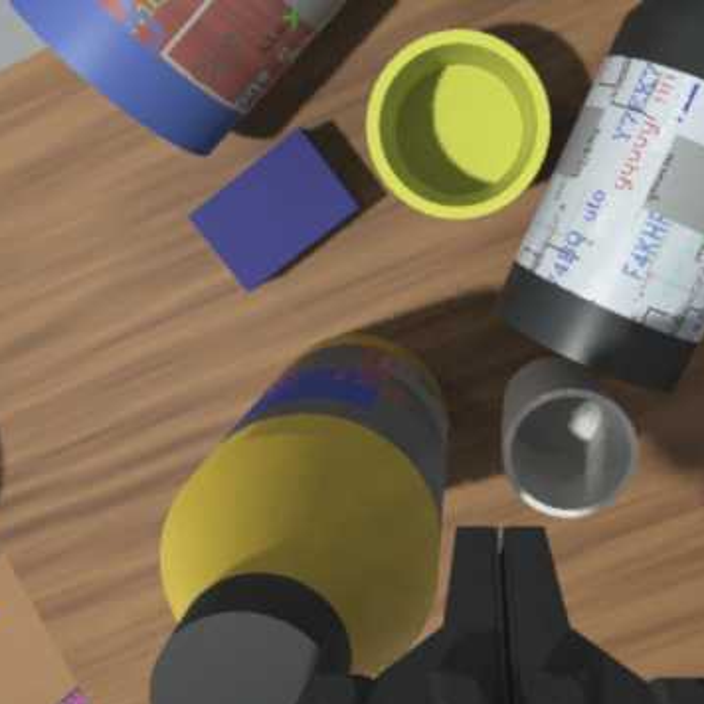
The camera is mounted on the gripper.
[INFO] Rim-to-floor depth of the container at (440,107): 3.2 centimetres
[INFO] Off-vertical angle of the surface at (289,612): 1°
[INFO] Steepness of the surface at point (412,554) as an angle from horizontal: 62°
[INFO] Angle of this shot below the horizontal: 76°
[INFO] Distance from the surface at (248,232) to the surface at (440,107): 6.5 centimetres
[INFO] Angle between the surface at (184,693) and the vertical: 90°
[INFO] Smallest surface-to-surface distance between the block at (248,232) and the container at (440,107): 1.3 centimetres
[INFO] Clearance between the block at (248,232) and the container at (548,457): 6.8 centimetres
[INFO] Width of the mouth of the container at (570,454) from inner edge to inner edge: 3.1 centimetres
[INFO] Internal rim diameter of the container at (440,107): 4.0 centimetres
